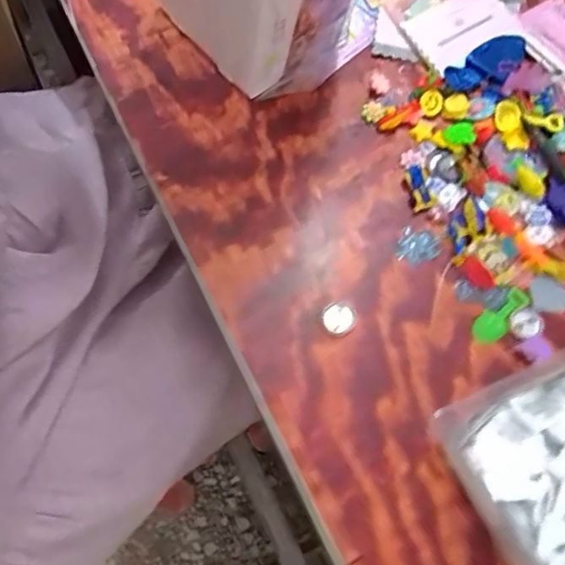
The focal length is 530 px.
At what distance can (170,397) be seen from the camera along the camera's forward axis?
0.397 meters

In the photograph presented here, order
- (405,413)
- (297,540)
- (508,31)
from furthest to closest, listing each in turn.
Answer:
1. (297,540)
2. (508,31)
3. (405,413)

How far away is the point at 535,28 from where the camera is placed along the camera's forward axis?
0.504m

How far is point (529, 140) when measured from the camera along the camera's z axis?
441mm

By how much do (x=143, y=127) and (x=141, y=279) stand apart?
11.9 cm

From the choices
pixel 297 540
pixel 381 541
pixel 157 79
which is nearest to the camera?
pixel 381 541

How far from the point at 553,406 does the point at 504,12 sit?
342mm

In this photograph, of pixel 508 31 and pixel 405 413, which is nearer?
pixel 405 413

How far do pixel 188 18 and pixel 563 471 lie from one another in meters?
0.411

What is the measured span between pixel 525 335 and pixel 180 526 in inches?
27.20

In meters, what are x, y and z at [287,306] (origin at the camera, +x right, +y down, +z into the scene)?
(0.002, 0.018, 0.372)

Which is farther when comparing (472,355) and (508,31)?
(508,31)

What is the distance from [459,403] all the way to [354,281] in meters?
0.108

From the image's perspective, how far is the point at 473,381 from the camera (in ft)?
1.190

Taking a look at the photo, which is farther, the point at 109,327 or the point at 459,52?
the point at 459,52

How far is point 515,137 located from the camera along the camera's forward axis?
17.38 inches

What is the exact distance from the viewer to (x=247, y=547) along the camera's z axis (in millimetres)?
840

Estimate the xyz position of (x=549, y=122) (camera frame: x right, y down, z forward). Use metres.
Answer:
(0.197, -0.116, 0.441)

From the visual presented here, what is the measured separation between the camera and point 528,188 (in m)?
0.427

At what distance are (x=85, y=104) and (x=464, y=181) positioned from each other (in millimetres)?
336

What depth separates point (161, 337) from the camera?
40.8 centimetres

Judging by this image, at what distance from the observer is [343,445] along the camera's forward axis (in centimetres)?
33.5

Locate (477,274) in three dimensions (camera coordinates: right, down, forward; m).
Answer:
(0.134, -0.002, 0.391)
